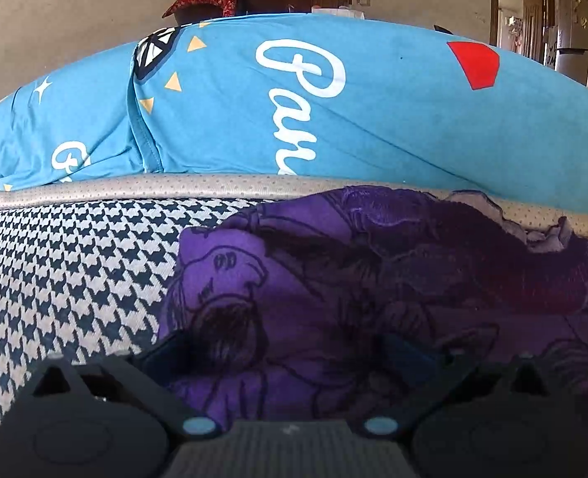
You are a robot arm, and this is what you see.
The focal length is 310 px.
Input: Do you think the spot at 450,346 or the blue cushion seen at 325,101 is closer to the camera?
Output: The spot at 450,346.
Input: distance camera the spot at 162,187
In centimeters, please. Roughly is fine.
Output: 28 cm.
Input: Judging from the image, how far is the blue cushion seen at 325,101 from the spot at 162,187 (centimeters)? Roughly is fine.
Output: 17 cm.
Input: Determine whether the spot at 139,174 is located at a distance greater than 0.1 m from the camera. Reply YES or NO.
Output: YES.
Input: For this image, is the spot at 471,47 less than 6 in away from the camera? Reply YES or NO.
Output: NO.
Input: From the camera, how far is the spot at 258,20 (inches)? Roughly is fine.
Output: 10 in.
